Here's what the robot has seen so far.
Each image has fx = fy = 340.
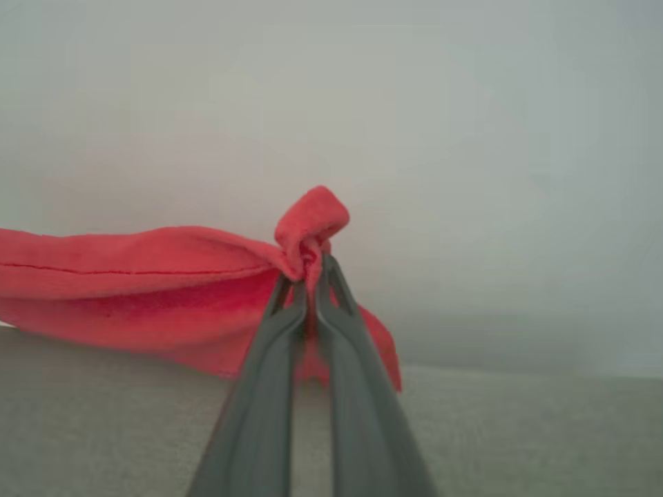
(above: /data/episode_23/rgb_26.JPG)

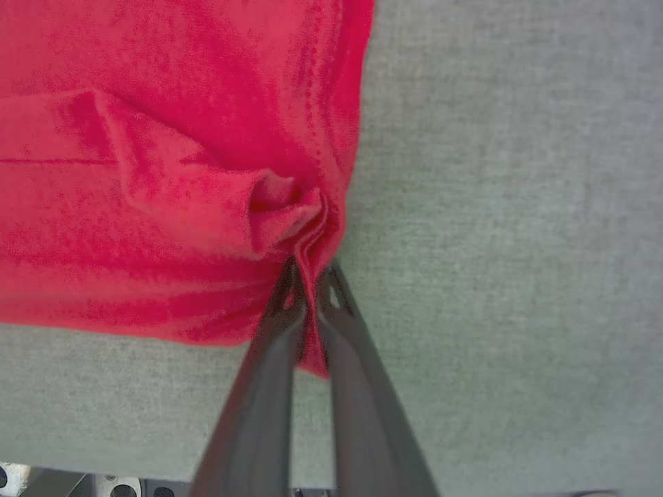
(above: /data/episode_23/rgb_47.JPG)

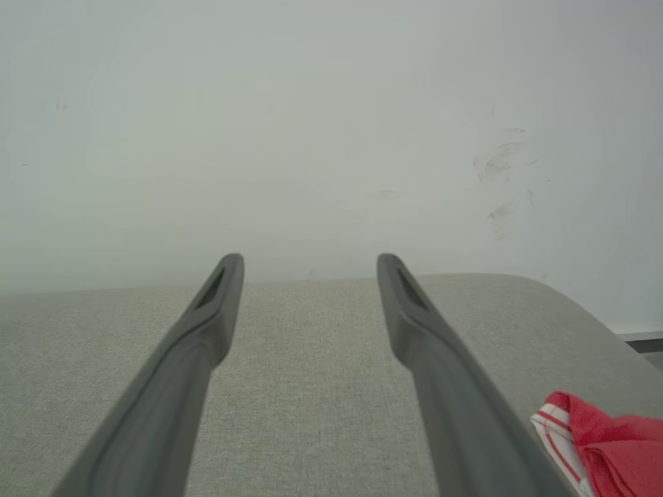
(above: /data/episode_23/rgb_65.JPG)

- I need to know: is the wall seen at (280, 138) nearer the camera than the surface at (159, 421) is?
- Nope
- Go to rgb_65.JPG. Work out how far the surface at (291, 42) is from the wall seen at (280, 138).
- 14.2 centimeters
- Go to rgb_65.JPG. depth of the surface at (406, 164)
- 59.3 centimeters
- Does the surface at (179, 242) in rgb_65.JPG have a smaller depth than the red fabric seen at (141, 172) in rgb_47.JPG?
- Nope
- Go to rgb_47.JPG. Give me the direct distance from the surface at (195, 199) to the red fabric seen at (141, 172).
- 1.7 centimeters
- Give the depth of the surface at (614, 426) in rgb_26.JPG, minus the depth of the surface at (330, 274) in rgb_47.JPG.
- 12.4 centimeters
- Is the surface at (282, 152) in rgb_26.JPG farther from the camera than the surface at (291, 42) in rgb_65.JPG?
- Nope
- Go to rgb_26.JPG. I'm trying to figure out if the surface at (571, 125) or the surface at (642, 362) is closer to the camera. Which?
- The surface at (571, 125)
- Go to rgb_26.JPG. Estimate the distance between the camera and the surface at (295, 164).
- 30.5 centimeters
